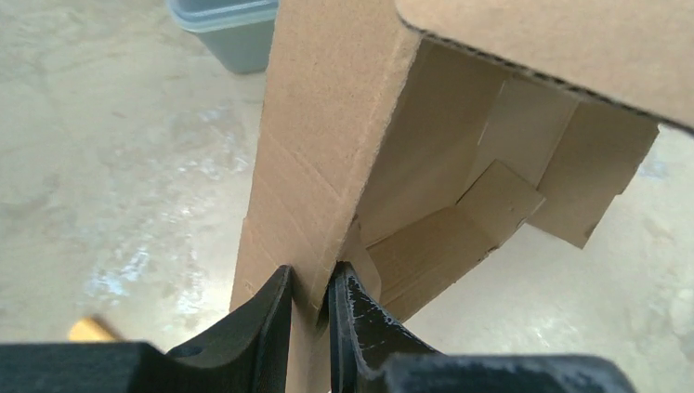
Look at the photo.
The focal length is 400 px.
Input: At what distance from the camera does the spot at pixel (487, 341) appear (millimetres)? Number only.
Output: 369
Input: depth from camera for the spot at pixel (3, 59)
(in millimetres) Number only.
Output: 405
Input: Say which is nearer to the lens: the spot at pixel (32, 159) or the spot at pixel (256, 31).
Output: spot at pixel (256, 31)
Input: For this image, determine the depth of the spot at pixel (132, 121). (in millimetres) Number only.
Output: 396
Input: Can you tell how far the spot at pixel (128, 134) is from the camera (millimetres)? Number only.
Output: 394
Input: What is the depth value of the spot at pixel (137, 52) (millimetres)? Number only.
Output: 408
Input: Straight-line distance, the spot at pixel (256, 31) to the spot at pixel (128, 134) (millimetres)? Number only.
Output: 178
